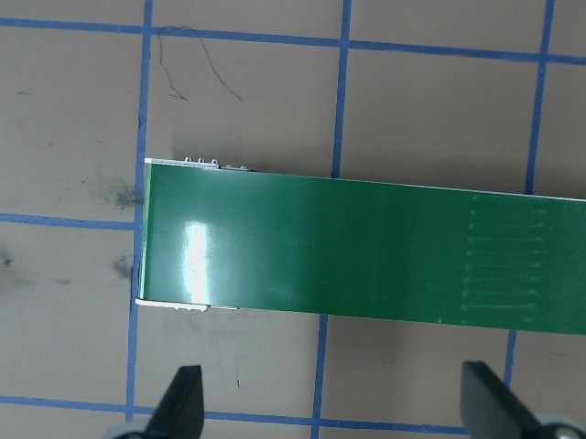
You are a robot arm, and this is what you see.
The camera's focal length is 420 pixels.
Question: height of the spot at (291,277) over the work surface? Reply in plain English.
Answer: It's 69 mm up.

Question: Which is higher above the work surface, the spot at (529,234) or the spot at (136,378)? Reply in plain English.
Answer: The spot at (529,234) is higher.

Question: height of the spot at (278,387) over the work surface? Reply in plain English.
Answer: It's 0 mm up.

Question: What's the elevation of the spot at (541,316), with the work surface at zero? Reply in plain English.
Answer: It's 68 mm up.

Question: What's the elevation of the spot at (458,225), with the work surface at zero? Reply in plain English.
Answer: It's 67 mm up.

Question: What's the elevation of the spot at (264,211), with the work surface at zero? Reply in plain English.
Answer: It's 68 mm up.

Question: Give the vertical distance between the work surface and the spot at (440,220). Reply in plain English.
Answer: Its height is 67 mm.

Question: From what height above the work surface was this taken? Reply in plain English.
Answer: The camera is at 529 mm.

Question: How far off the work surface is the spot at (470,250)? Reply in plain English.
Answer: It's 67 mm up.

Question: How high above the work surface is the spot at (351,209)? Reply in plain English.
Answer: Its height is 68 mm.

